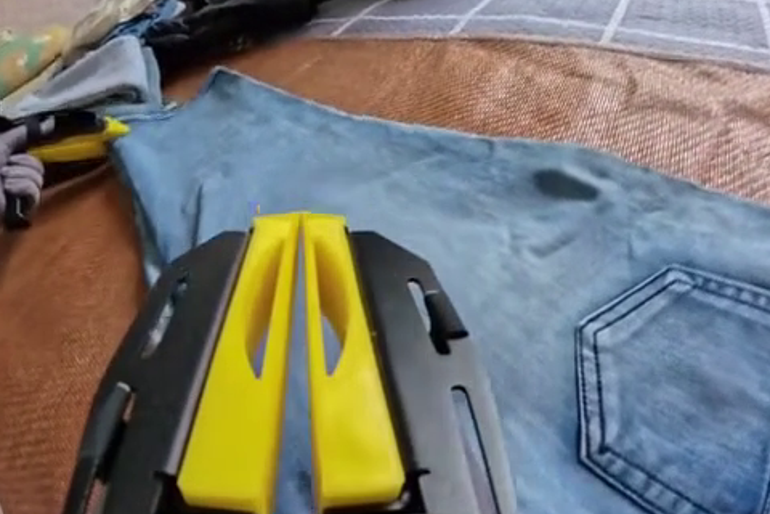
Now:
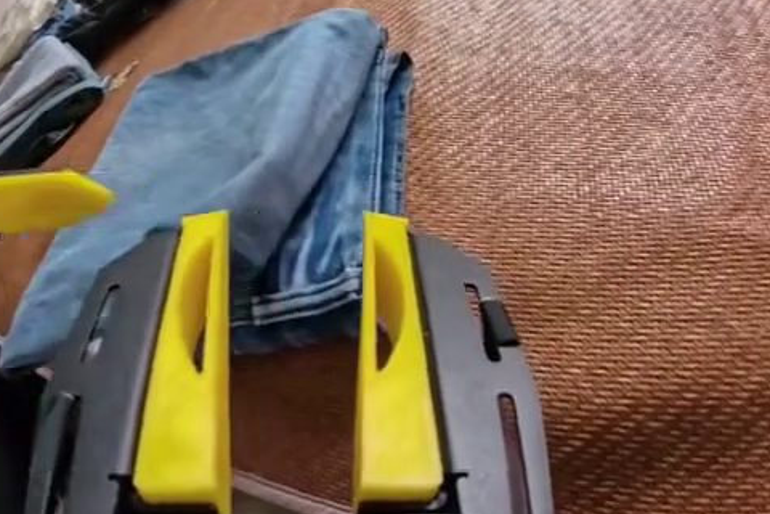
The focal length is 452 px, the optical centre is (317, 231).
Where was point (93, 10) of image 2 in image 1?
[188, 22]
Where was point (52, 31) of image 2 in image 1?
[137, 29]
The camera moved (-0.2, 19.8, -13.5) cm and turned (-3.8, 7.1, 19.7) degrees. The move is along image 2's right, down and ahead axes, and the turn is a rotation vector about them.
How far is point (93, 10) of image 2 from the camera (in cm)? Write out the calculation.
Same point in image 1: (188, 22)
Lens distortion: too large to triangulate
Depth by eye ~ 118.8 cm
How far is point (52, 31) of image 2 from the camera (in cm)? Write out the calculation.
Same point in image 1: (137, 29)
Lens distortion: too large to triangulate
Depth by eye ~ 119.8 cm
